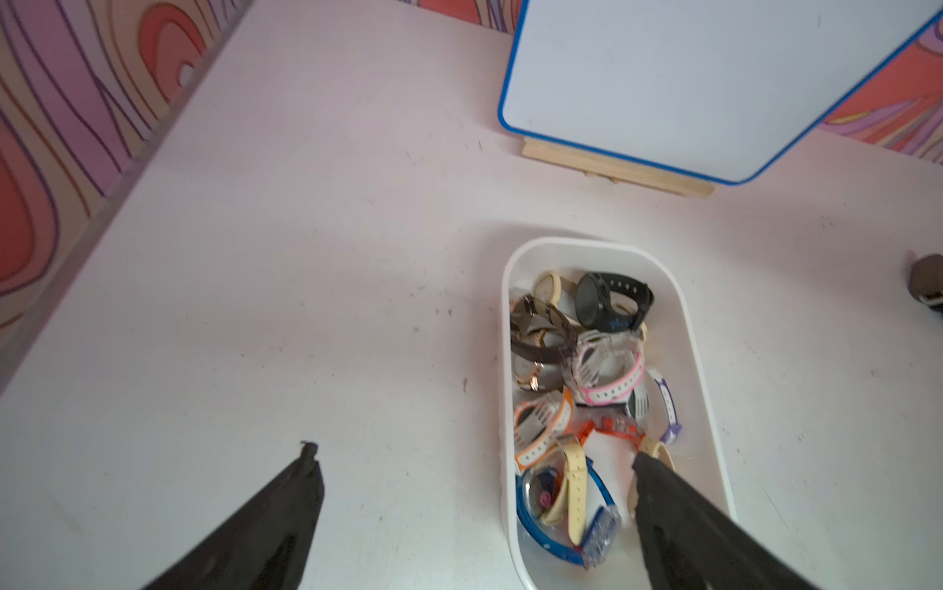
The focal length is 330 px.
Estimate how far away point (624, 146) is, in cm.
35.5
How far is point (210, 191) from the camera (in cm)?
31.0
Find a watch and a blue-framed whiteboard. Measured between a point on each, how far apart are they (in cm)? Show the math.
Watch: pixel (597, 314), depth ≈ 28.4 cm
Blue-framed whiteboard: pixel (689, 87), depth ≈ 30.3 cm
Offset across the image ≈ 21.5 cm
Depth offset = 30.3 - 28.4 = 1.9 cm
Distance = √(offset across the image² + depth offset²) = √(21.5² + 1.9²) = 21.6 cm
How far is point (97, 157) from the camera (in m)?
0.30
